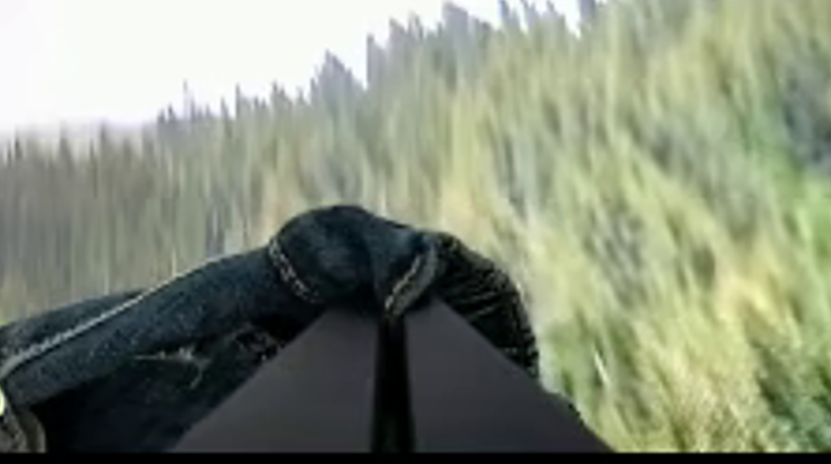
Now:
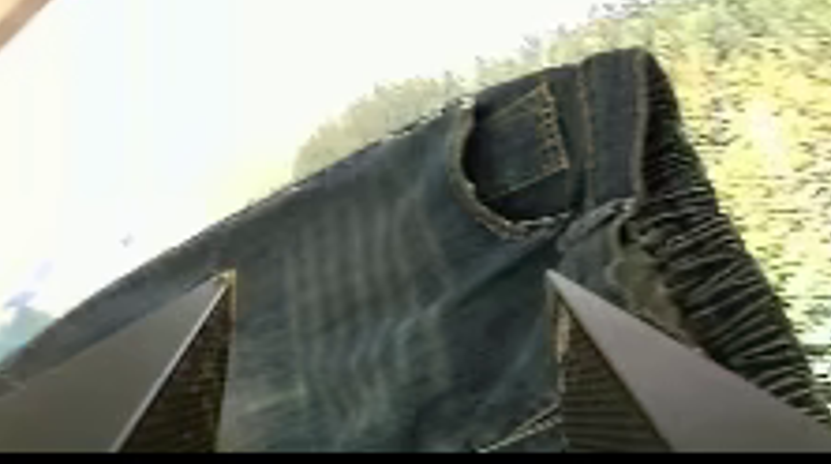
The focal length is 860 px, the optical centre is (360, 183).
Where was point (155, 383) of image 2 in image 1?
on the gripper
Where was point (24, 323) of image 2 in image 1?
out of view
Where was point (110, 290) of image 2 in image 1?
out of view
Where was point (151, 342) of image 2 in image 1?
on the gripper
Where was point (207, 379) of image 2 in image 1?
on the gripper
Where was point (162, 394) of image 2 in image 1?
on the gripper
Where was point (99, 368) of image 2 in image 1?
on the gripper
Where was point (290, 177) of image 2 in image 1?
out of view
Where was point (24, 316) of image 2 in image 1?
out of view
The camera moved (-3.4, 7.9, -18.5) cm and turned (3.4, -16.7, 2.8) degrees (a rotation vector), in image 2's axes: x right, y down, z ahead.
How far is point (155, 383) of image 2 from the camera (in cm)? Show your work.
In image 1: it moves with the camera, so can't triangulate
Estimated depth ≈ 12.3 cm
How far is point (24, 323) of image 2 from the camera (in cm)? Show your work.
In image 1: out of view, so can't triangulate
Estimated depth ≈ 72.4 cm
